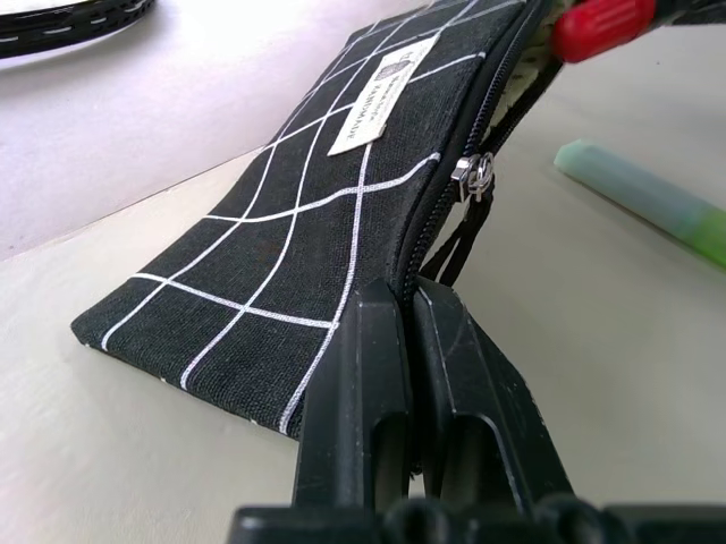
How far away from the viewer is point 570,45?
127 mm

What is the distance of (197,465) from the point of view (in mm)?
123

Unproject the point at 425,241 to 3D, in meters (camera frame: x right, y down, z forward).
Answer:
(0.013, -0.006, 0.093)

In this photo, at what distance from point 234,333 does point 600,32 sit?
135 mm

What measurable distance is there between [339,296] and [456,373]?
0.054 meters

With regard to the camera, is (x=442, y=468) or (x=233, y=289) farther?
(x=233, y=289)

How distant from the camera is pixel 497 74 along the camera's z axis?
0.377 feet

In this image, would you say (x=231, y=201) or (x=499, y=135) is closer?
(x=499, y=135)

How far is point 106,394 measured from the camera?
0.448ft

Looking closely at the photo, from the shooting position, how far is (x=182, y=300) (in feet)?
0.470

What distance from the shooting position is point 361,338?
0.230 ft

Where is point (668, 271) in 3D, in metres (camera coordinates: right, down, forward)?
(0.141, 0.000, 0.204)

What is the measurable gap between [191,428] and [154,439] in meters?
0.010

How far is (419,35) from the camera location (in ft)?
0.549

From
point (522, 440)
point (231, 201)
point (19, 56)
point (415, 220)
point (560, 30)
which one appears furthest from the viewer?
point (19, 56)

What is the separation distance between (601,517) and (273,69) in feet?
0.971

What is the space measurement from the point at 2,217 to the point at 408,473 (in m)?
0.199

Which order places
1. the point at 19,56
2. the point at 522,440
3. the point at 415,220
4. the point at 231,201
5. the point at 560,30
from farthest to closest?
1. the point at 19,56
2. the point at 231,201
3. the point at 560,30
4. the point at 415,220
5. the point at 522,440

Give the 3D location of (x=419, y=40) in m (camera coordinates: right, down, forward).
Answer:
(0.020, -0.085, 0.163)

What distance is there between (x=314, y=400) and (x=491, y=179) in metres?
0.070

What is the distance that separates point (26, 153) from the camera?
8.28 inches

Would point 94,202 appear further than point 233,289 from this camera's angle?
Yes

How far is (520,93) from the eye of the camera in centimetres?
12.7
